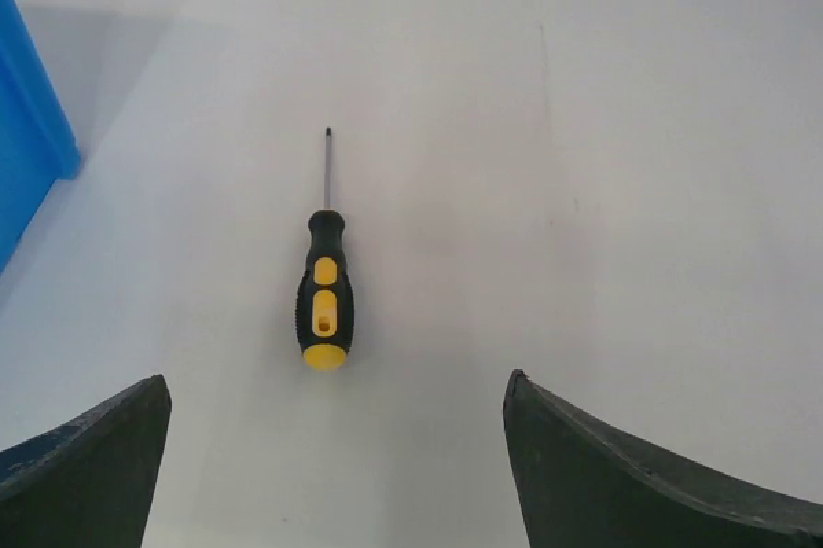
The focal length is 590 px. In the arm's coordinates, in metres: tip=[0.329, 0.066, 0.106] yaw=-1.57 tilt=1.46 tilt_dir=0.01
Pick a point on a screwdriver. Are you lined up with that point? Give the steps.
Screwdriver: pixel (324, 305)
Going straight down, the gripper lands at: (338, 503)
Offset right in the image ~ -0.006 m
Offset up in the image ~ 0.076 m
Image right, in the arm's axes = (cos(yaw), sin(yaw)) = (cos(-1.57), sin(-1.57)) = (0.001, -1.000)
Image up, in the arm's axes = (-sin(yaw), cos(yaw)) = (1.000, 0.001)
Move = offset right * image right + offset up * image up = -0.006 * (0.001, -1.000) + 0.076 * (1.000, 0.001) = (0.076, 0.006) m
Goal = tip + move = (0.329, 0.066) + (0.076, 0.006) = (0.405, 0.072) m
Length of the move = sqrt(0.076**2 + 0.006**2) = 0.076 m
Lined up (within 0.02 m)? 0.076 >= 0.02, so no
